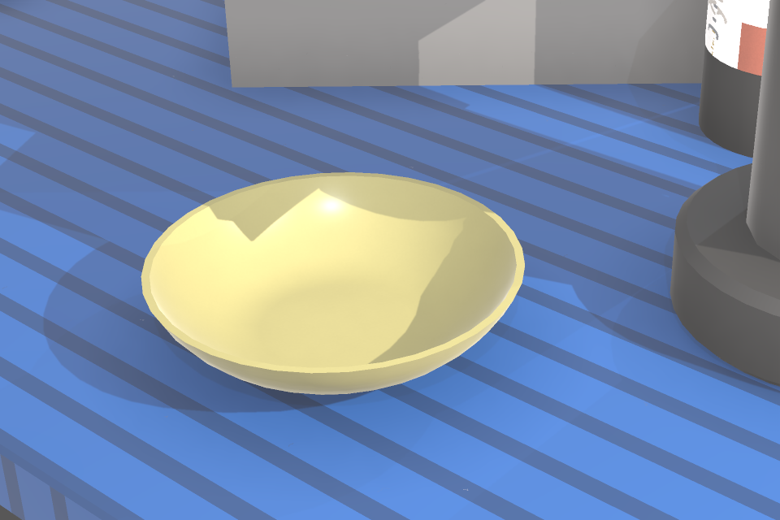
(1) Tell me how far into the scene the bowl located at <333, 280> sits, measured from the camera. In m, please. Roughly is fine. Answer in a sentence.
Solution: Its depth is about 0.61 m.
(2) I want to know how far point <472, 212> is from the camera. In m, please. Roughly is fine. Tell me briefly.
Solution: Approximately 0.60 m.
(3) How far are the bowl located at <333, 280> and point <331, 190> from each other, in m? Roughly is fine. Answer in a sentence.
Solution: My estimate is 0.04 m.
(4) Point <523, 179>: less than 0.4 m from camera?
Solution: no
